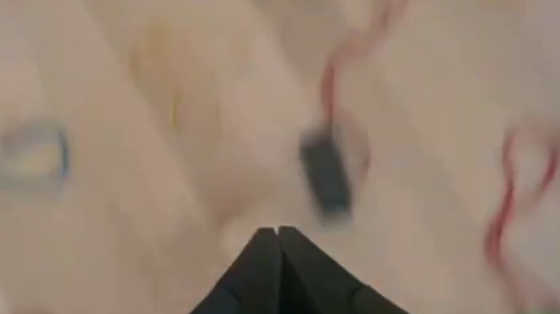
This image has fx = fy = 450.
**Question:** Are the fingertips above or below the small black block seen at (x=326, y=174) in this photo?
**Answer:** below

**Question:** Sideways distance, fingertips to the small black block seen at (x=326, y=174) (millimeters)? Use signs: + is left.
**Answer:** -44

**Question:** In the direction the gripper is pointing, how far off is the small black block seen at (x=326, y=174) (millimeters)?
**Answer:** 155

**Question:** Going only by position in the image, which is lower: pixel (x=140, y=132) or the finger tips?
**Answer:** the finger tips

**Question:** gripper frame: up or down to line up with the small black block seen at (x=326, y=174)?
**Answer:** down

